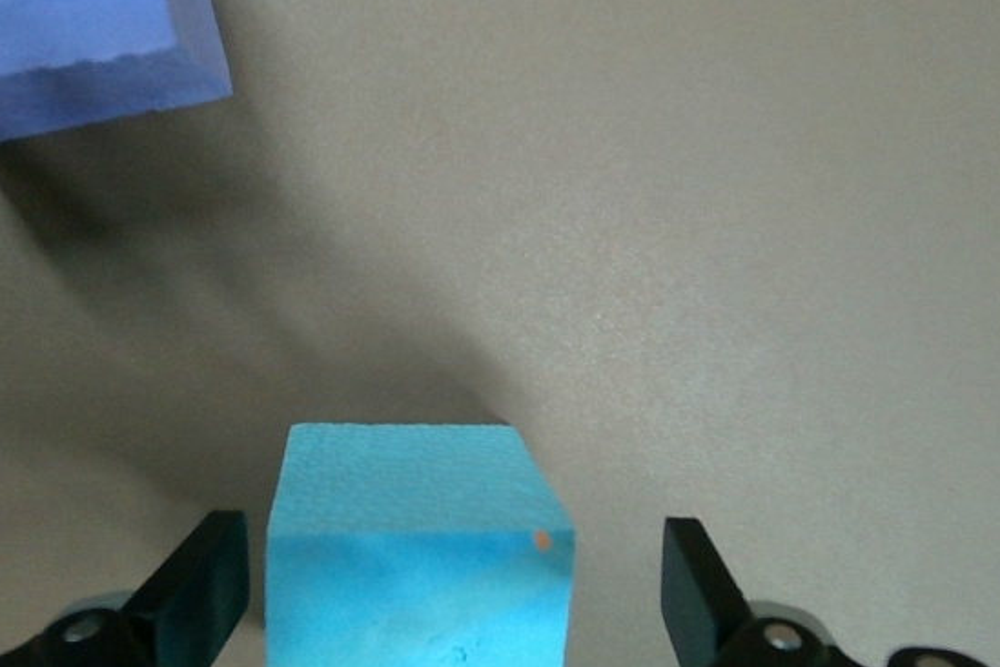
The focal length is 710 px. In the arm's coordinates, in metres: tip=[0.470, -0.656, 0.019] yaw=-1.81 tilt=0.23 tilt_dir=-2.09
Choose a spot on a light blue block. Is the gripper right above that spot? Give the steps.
Light blue block: at (414, 567)
Where the gripper would land: (456, 551)
Gap right in the image ≈ -0.013 m
Gap up in the image ≈ 0.016 m, ignoring height (the point only appears below the landing spot because of the viewpoint)
Image right, in the arm's axes = (cos(yaw), sin(yaw)) = (cos(-1.81), sin(-1.81)) = (-0.237, -0.972)
Image up, in the arm's axes = (-sin(yaw), cos(yaw)) = (0.972, -0.237)
Move = gap right * image right + gap up * image up = -0.013 * (-0.237, -0.972) + 0.016 * (0.972, -0.237) = (0.019, 0.009) m
Goal = tip + move = (0.470, -0.656) + (0.019, 0.009) = (0.489, -0.647) m
Distance to move = sqrt(0.019^2 + 0.009^2) = 0.021 m
Lined up (within 0.02 m)? 0.021 >= 0.02, so no
